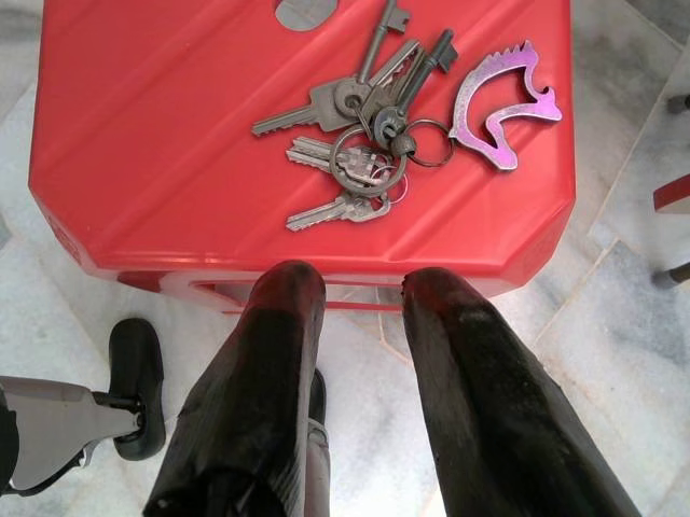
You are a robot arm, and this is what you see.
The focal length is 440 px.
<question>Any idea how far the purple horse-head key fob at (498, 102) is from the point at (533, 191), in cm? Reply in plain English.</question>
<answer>roughly 4.4 cm</answer>
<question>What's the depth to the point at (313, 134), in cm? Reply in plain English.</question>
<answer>The point at (313, 134) sits about 20.0 cm away.</answer>
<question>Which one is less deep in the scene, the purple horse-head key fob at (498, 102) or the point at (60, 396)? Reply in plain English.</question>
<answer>The purple horse-head key fob at (498, 102).</answer>
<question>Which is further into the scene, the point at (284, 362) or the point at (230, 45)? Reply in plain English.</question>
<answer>The point at (230, 45) is deeper.</answer>
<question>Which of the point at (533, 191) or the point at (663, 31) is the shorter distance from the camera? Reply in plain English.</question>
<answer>The nearer one is the point at (533, 191).</answer>
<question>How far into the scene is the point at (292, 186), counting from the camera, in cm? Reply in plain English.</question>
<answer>Around 19.7 cm.</answer>
